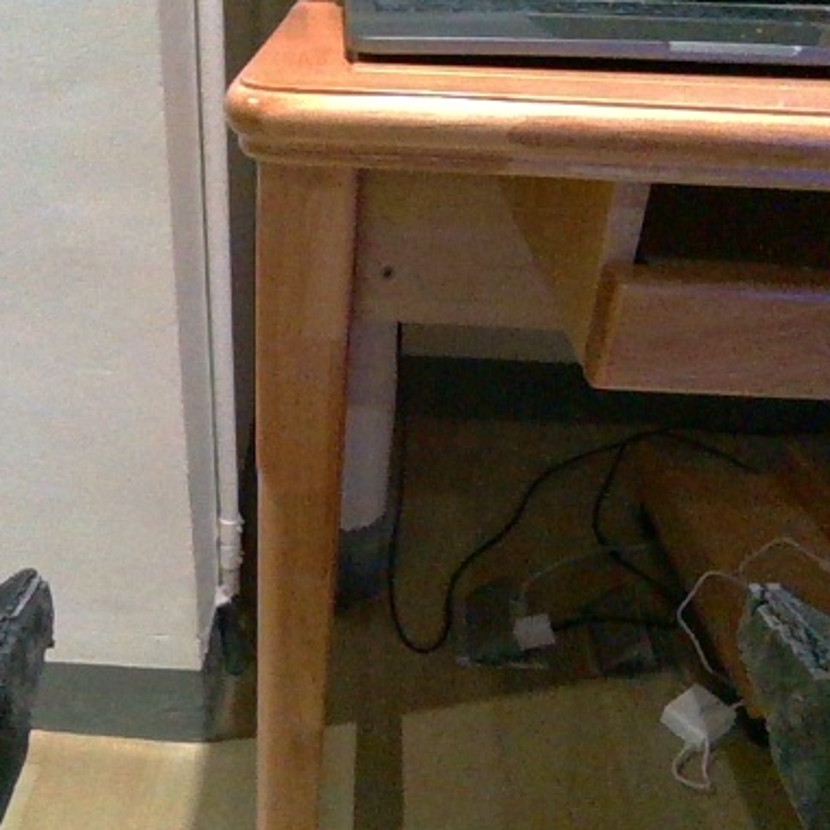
Q: Could you estimate how far the desk leg at [306, 206] is from the fingertips of the gripper, in centimetres? Reply in plain English.
A: Distance from the fingertips to the desk leg at [306, 206]: 25.8 cm.
